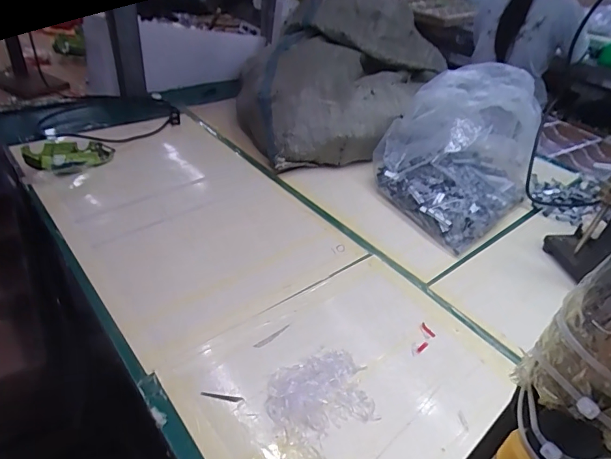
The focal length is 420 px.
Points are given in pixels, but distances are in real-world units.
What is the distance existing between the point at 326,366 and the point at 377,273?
16.4 centimetres

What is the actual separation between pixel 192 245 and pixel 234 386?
20.1 cm

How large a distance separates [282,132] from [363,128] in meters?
0.148

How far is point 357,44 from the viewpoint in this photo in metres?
0.950

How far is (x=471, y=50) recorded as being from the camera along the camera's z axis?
2.023 metres

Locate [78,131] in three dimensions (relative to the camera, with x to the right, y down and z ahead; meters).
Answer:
(-0.411, -0.178, 0.756)

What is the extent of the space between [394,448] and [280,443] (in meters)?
0.102

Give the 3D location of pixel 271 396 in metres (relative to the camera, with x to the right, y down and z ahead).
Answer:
(-0.032, 0.158, 0.396)

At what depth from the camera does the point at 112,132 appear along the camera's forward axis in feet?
2.471

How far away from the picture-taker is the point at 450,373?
44.0 centimetres

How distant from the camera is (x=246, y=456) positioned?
1.170ft

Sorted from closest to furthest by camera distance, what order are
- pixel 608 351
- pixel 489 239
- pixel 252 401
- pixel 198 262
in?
pixel 608 351, pixel 252 401, pixel 198 262, pixel 489 239

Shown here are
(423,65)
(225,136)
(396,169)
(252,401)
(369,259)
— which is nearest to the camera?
(252,401)

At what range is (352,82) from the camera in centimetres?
76.7

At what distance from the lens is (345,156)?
746 millimetres

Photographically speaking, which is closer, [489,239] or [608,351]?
[608,351]

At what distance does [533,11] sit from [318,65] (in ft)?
4.587

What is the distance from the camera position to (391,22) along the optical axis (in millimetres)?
925

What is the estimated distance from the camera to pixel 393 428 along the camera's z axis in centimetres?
38.8

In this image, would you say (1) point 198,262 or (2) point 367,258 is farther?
(2) point 367,258

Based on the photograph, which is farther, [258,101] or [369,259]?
[258,101]

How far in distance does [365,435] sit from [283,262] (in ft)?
0.756

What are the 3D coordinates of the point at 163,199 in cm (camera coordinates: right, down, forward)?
(-21.0, -4.4, 61.5)
